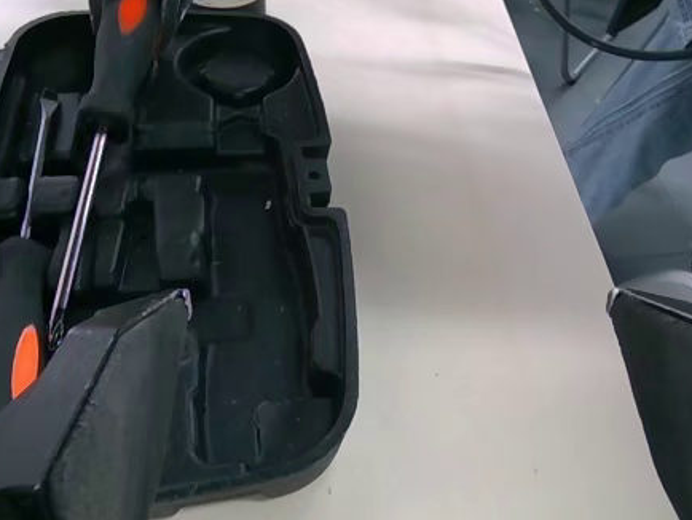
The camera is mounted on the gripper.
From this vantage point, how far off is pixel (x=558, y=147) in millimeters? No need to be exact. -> 338 mm
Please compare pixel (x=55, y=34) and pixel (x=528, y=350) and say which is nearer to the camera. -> pixel (x=528, y=350)
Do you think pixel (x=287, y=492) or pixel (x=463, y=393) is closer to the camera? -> pixel (x=287, y=492)
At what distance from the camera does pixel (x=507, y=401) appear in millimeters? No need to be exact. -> 230 mm
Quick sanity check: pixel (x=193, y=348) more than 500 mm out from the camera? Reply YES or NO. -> NO
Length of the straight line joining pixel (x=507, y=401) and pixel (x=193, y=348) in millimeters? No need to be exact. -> 116 mm
